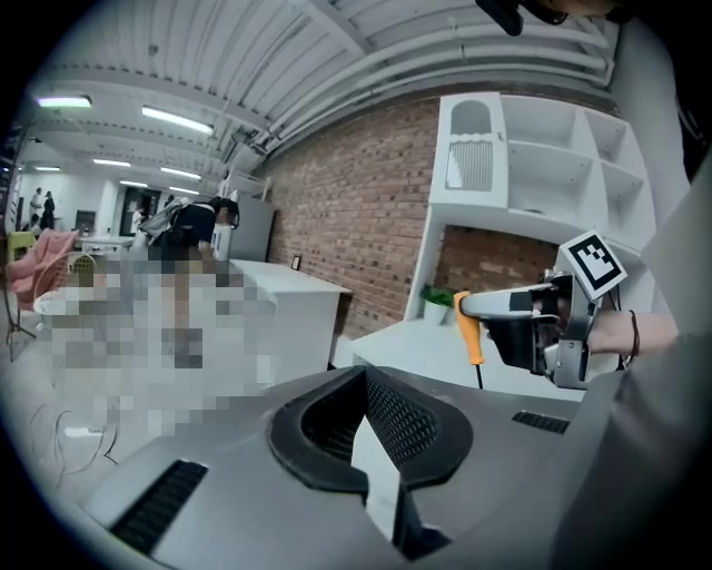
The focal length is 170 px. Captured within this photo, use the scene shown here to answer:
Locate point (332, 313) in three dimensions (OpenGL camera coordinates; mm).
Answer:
(-200, -204, -1154)

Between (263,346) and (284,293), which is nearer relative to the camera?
(284,293)

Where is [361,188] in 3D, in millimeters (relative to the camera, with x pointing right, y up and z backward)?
(2, 757, -1226)

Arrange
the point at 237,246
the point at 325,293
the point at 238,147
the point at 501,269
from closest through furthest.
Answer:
the point at 501,269, the point at 325,293, the point at 237,246, the point at 238,147

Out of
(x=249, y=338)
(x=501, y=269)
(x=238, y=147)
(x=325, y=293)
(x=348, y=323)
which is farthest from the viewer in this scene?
(x=238, y=147)

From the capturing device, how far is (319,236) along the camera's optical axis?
4.907 feet

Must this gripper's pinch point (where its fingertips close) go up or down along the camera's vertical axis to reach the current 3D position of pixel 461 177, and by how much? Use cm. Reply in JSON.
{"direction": "up", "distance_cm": 47.9}

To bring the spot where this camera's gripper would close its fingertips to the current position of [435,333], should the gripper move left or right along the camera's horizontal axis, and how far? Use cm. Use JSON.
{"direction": "right", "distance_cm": 29.1}

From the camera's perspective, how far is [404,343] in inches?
19.30

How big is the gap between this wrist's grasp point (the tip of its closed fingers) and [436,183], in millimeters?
744

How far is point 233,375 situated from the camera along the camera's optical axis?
0.930 metres

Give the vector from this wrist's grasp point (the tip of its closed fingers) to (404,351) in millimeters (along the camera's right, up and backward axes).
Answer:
(112, -131, -328)

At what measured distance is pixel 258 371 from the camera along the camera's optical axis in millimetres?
1065

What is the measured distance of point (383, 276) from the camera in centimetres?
111.2

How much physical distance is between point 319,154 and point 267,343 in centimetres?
194.7

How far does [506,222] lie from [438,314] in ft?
1.616

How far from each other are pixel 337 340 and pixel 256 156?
3443 millimetres

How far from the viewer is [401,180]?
103.1 centimetres

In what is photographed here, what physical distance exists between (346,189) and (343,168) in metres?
0.251

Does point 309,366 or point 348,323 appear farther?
point 348,323

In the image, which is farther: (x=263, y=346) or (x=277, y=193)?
(x=277, y=193)

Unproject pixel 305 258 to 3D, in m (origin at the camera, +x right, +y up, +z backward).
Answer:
(-0.548, 0.253, -1.610)

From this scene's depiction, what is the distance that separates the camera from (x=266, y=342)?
3.653 ft

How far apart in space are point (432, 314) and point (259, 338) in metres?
1.139

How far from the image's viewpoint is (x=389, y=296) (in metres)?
1.080

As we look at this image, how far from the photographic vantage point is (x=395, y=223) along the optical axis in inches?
41.75

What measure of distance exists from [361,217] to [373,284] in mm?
518
